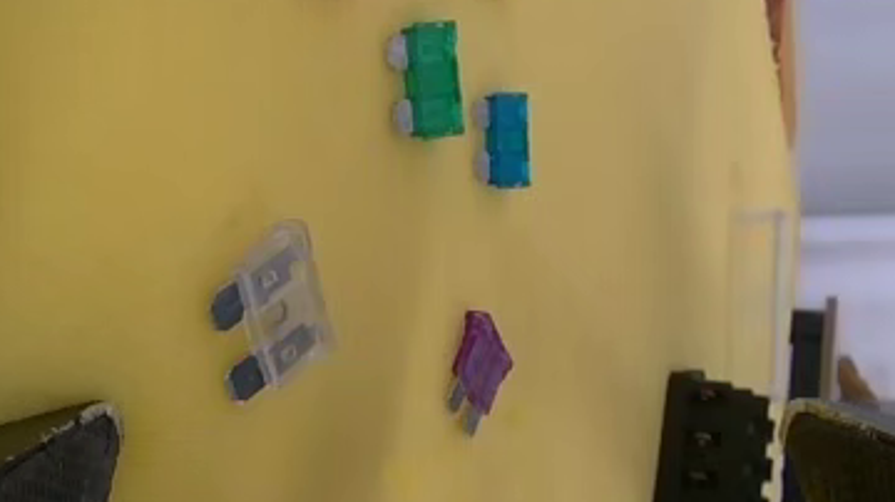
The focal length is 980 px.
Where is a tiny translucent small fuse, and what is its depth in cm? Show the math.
Pixel: (272, 296)
Endpoints: (253, 252), (285, 382)
Size in the image = sqrt((285 - 253)**2 + (382 - 252)**2) = 134 px
Actual size ~ 1.8 cm
Depth = focal length * actual size / size in the image = 980 * 1.8 / 134 = 13.2 cm
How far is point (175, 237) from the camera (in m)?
0.11
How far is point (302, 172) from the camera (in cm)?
13.5
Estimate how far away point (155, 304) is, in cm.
10.9
